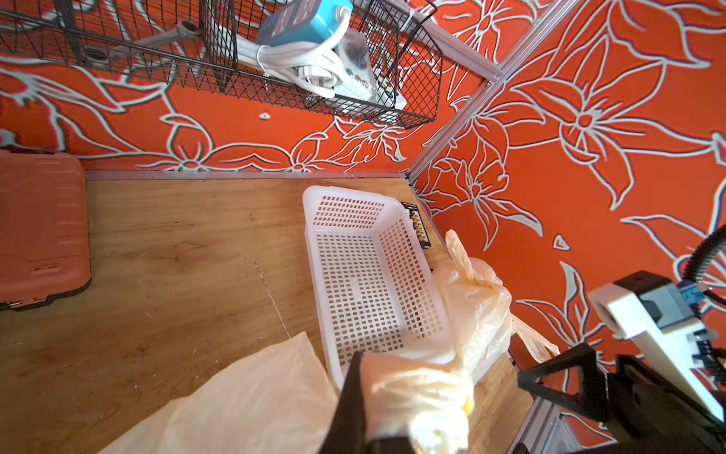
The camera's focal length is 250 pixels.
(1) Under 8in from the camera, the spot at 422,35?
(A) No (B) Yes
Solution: (A) No
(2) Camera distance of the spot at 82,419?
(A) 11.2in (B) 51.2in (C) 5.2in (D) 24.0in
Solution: (A) 11.2in
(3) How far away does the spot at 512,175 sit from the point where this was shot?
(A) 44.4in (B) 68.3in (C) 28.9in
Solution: (C) 28.9in
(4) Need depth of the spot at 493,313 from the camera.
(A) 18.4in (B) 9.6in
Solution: (A) 18.4in
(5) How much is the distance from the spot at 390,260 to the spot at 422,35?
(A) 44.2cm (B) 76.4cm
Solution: (A) 44.2cm
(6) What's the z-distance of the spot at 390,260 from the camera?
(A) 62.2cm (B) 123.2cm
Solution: (A) 62.2cm
